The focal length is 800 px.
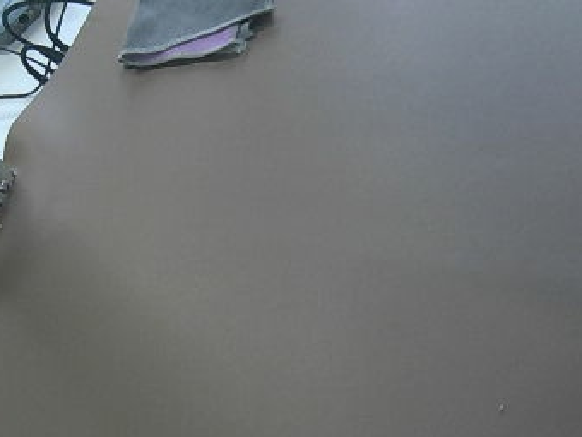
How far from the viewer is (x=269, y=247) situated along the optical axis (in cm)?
51.1

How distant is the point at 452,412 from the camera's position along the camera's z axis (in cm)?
40.6

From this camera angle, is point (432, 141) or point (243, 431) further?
point (432, 141)

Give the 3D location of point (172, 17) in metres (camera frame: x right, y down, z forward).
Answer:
(-0.100, -0.168, 0.678)

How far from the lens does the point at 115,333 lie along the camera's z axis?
1.700ft

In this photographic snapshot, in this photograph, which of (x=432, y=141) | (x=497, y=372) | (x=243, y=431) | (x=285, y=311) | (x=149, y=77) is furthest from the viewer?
(x=149, y=77)

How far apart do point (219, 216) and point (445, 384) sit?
201 mm

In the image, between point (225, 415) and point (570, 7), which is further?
point (570, 7)

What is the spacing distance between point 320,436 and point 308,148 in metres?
0.206

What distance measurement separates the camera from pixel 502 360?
41.2cm

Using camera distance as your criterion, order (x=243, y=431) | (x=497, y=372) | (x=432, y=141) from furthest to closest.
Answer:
(x=432, y=141)
(x=243, y=431)
(x=497, y=372)

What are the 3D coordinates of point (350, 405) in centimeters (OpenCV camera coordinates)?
(3.2, 10.1, 42.8)

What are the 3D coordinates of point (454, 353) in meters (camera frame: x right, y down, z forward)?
(0.086, 0.072, 0.423)

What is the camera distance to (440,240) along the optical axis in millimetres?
467

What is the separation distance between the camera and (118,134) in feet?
2.082

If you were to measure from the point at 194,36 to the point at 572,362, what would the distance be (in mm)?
397

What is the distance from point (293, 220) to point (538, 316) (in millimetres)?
167

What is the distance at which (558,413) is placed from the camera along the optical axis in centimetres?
38.7

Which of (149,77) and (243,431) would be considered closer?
(243,431)

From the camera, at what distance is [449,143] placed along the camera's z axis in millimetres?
506

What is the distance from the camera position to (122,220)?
0.577 m

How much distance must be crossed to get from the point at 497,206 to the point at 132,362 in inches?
9.53

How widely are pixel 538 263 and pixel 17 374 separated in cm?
34.3
